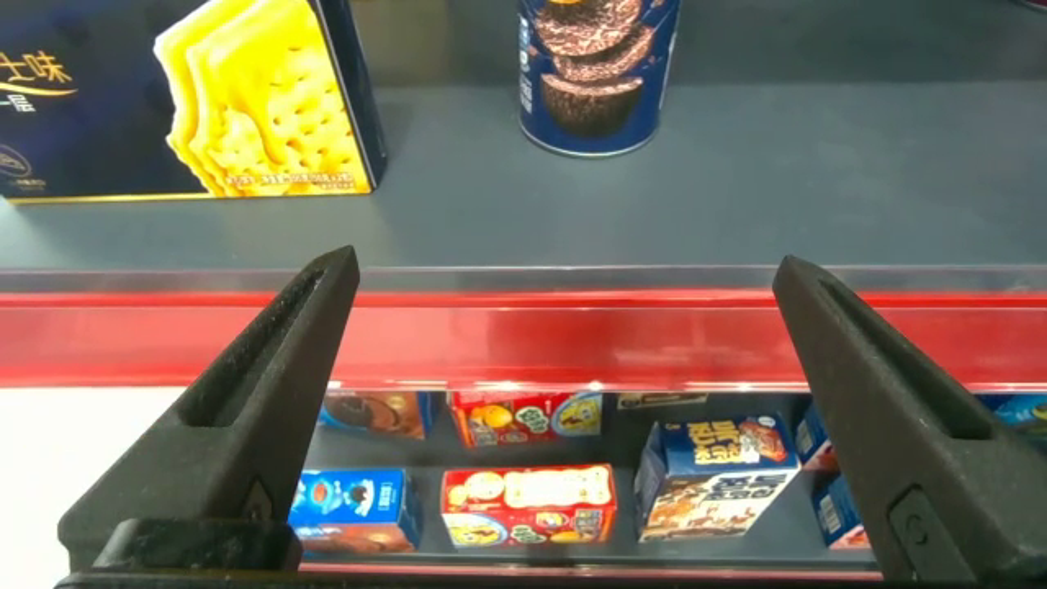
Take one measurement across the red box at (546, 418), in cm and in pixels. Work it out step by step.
Real span: about 14.3 cm
Endpoints: (455, 418), (599, 418)
Span in the image = 599 - 455 = 144 px
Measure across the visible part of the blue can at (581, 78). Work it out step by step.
Real span: about 5.7 cm
Endpoints: (521, 78), (666, 78)
Span in the image = 666 - 521 = 145 px
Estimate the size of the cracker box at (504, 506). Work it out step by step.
Real span: about 14.3 cm
Endpoints: (442, 509), (615, 502)
Span in the image = sqrt((615 - 442)^2 + (509 - 502)^2) = 173 px
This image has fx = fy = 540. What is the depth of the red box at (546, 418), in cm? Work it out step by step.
Distance from the camera = focal length * real span / span in the image = 540 * 14.3 / 144 = 53.6 cm
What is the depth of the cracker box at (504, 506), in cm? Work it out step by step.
Distance from the camera = focal length * real span / span in the image = 540 * 14.3 / 173 = 44.6 cm
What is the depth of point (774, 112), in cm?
24.3
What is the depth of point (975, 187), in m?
0.212
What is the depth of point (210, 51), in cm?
17.2
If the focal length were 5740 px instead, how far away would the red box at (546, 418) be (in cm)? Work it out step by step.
Distance from the camera = focal length * real span / span in the image = 5740 * 14.3 / 144 = 570.0 cm
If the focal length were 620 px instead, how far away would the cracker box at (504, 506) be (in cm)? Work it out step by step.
Distance from the camera = focal length * real span / span in the image = 620 * 14.3 / 173 = 51.2 cm
